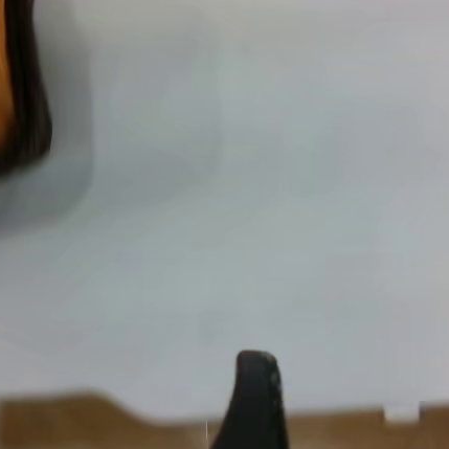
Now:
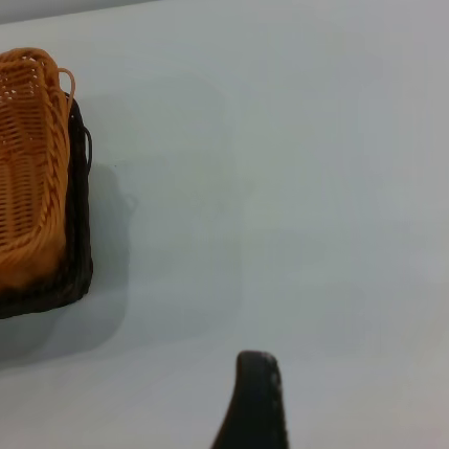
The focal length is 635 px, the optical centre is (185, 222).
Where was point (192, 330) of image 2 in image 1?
[165, 186]
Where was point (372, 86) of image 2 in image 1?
out of view
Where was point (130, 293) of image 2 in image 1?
[96, 147]
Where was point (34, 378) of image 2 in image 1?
[1, 242]
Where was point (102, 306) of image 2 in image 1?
[66, 163]
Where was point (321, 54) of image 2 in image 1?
out of view
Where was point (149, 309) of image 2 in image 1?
[117, 164]
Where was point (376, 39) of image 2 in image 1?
out of view
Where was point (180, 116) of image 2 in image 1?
out of view
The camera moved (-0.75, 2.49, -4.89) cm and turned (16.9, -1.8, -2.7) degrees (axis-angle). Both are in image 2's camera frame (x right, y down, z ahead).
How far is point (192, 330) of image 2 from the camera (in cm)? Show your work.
Match in image 1: (165, 186)
Lens distortion: small
With the camera's turn undone = (165, 186) rotated by (-16.9, 1.8, 2.7) degrees = (182, 376)
Shift in y = 376 − 330 = 46 px
Pixels from centre = 376 − 222 = 154 px
Depth = (focal length × move down − pixels from centre × move ahead) ÷ shift = (635 × 2.49 − 154 × (-4.89)) ÷ 46 = (1581.15 − (-753.06)) ÷ 46 = 2334.21 ÷ 46 = 50.7 cm
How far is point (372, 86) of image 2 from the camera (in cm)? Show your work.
Match in image 1: out of view, so can't triangulate
Depth ≈ 60.8 cm
